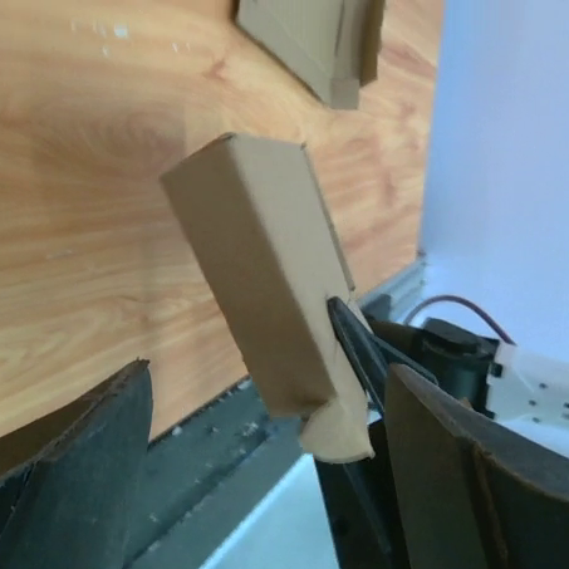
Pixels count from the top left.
Prompt: Sideways move to line up with the cardboard located at (241, 189), please. Give it in inches. Just the number. Positive means right.
Response: -0.3

Prompt: How far does the hand need to go straight ahead to be even with the cardboard located at (241, 189) (inches)? Just the number.
Response: 1.8

